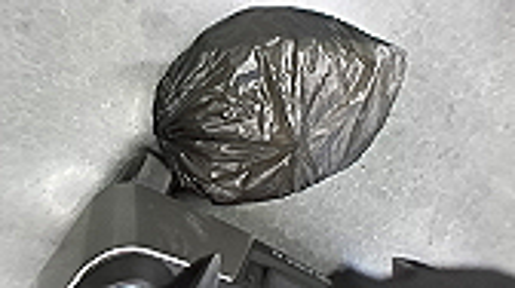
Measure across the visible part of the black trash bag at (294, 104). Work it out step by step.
Actual size ≈ 34.6 cm
Edge pixels: (154, 104), (390, 104)
Apparent size = 390 - 154 = 236 px
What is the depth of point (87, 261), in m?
0.26
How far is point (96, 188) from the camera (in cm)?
52.3
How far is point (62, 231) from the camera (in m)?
0.53
